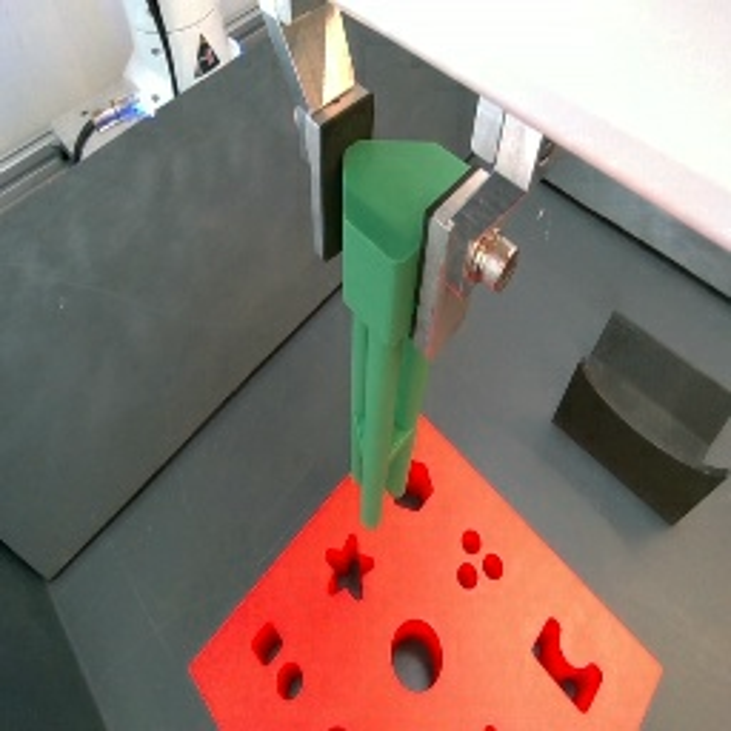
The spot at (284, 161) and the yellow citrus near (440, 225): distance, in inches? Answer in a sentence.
This photo doesn't show any yellow citrus.
Give me the depth of the spot at (498, 358). Answer in inches. Answer in a sentence.
From the lens, the spot at (498, 358) is about 18.4 inches away.
Where in the image do you see the red block, and how far from the camera (in inches)?
(315, 635), 12.3 inches
Could you estimate how far the spot at (583, 489) is from the camera, in inches? Answer in a sentence.
In camera coordinates, the spot at (583, 489) has a depth of 15.8 inches.
